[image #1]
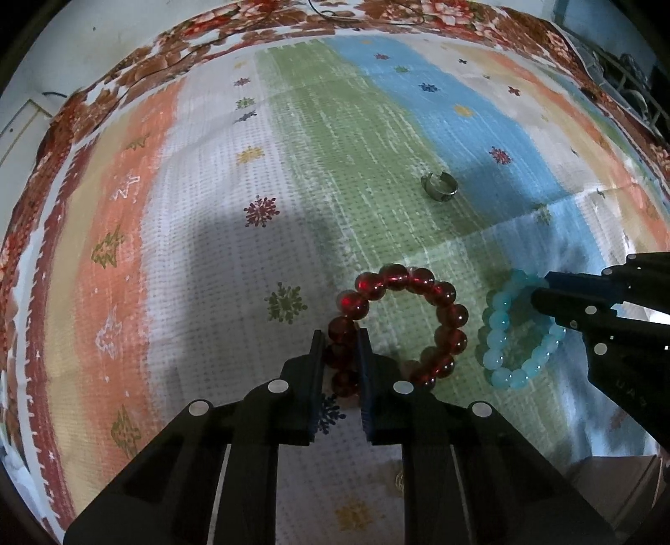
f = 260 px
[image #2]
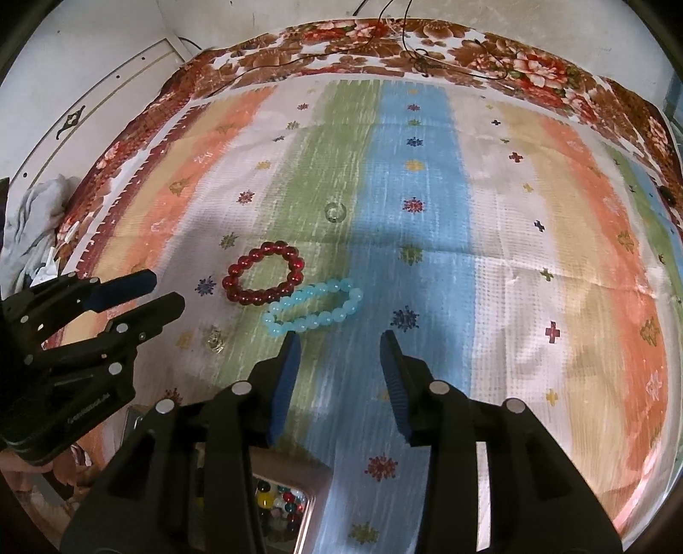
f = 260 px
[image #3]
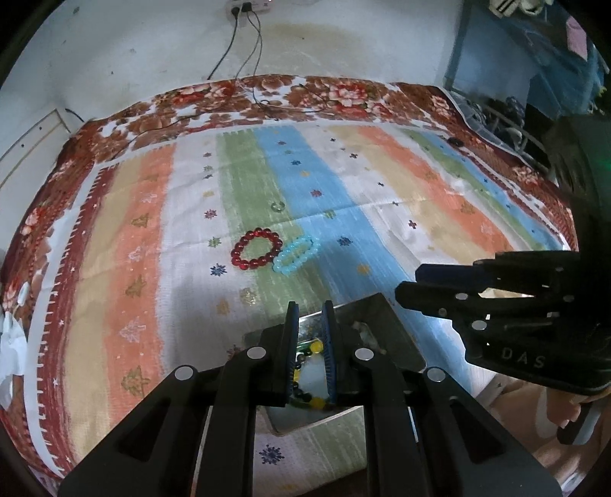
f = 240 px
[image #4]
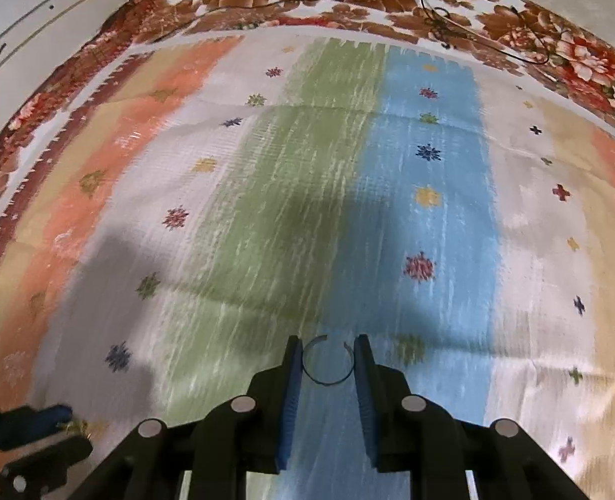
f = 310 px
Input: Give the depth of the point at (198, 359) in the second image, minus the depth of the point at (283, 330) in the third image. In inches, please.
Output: 4.2 in.
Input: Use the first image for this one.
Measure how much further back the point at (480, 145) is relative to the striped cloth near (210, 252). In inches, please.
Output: About 1.2 in.
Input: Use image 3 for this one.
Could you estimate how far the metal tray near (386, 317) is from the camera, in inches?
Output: About 8.5 in.
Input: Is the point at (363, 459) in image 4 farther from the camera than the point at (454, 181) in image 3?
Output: No.
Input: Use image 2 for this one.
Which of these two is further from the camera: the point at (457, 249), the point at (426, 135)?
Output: The point at (426, 135).
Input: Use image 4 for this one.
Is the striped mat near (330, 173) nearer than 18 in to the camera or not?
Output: Yes.
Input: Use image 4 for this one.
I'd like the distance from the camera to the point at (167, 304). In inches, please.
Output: About 7.9 in.
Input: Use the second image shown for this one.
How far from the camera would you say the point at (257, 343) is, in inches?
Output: About 8.1 in.
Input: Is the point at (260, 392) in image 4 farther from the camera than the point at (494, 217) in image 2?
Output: No.
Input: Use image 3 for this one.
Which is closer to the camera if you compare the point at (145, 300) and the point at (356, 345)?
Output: The point at (356, 345).
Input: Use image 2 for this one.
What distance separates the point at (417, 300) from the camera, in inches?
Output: About 8.2 in.
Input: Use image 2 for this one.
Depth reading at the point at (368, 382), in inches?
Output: About 7.2 in.
